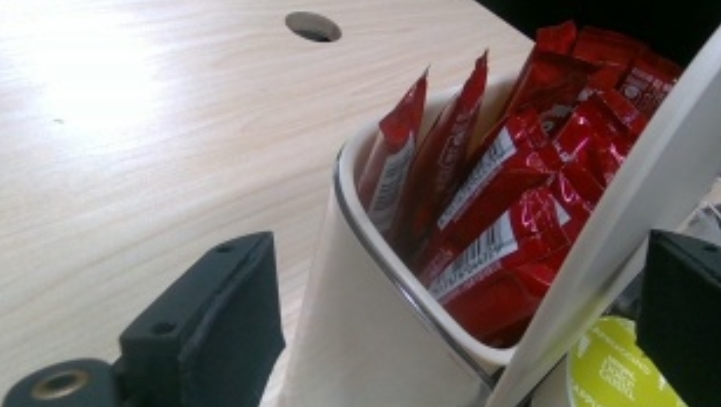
If I drew a straight line from point (43,80) to point (279,17), how long would it be?
A) 4.1 centimetres B) 42.4 centimetres C) 19.5 centimetres D) 9.0 centimetres
C
Which is closer: point (703,92), point (90,115)?
A) point (90,115) B) point (703,92)
B
Seen from the camera, which is farther off, point (43,80) or point (139,401)?
A) point (43,80) B) point (139,401)
A
